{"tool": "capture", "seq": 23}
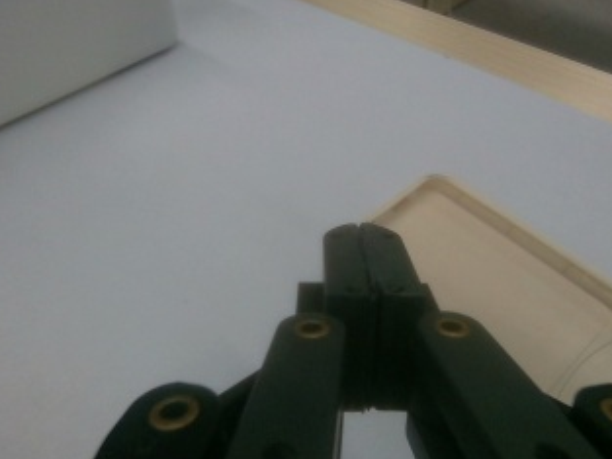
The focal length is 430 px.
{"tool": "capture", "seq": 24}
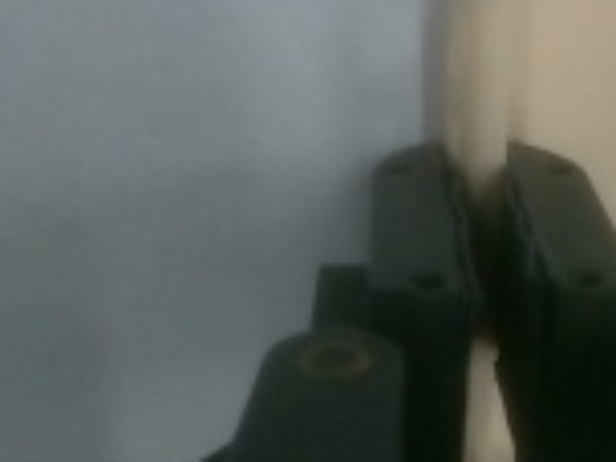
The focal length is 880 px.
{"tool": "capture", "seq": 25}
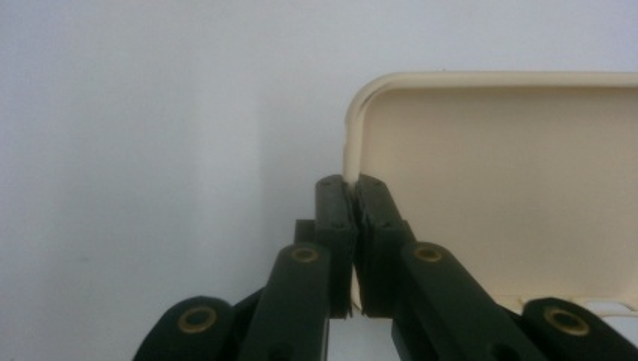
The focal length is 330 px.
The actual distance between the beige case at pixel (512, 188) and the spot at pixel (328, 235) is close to 0.057m.
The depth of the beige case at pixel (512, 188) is 0.092m.
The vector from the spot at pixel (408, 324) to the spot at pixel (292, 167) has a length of 0.111m.
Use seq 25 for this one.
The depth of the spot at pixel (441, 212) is 0.096m.
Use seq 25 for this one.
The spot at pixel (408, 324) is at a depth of 0.065m.
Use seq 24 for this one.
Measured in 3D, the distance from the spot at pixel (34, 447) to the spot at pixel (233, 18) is 0.062m.
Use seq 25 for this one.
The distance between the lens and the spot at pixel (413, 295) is 0.061m.
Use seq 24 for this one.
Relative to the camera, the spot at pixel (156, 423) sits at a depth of 0.119m.
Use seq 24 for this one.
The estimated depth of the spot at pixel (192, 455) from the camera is 0.120m.
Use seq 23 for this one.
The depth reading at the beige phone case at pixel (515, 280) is 0.196m.
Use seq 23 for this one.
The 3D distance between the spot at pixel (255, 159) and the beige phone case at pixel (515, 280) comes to 0.159m.
